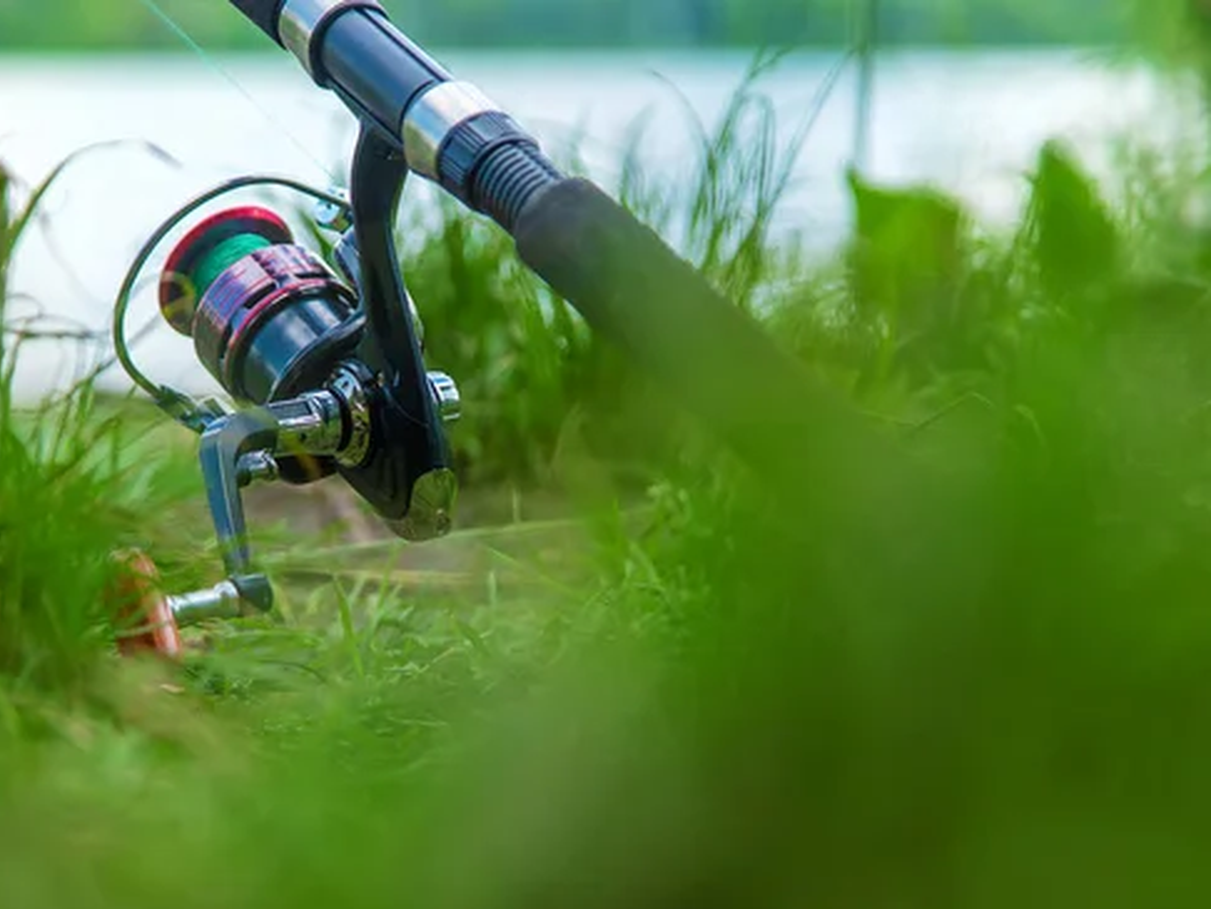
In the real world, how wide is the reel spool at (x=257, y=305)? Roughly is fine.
4 cm, roughly.
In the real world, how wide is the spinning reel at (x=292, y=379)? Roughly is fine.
10 cm, roughly.
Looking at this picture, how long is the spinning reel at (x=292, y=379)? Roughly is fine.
Maybe 14 cm.
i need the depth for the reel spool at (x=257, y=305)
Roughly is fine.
The depth is 82 cm.
